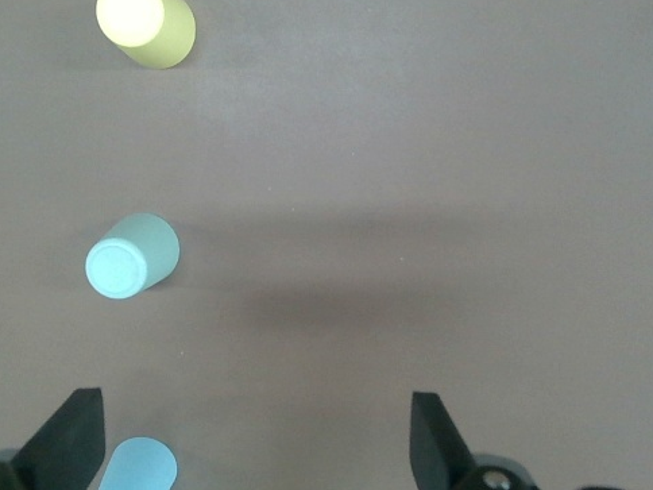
Within the frame, could more equal-width items be lined up side by side to the right of the mint cup seen at [136, 253] than to its left? yes
If a gradient fades the image to black at its bottom edge, which of the yellow cup seen at [142, 16] or the mint cup seen at [136, 253] would be dimmed more? the mint cup
If detections are sorted by top-left-origin y in descending order, which comes first, the yellow cup seen at [142, 16] or the mint cup seen at [136, 253]? the mint cup
From the wrist camera's view, which side of the mint cup seen at [136, 253] faces away from the gripper: right or left? left
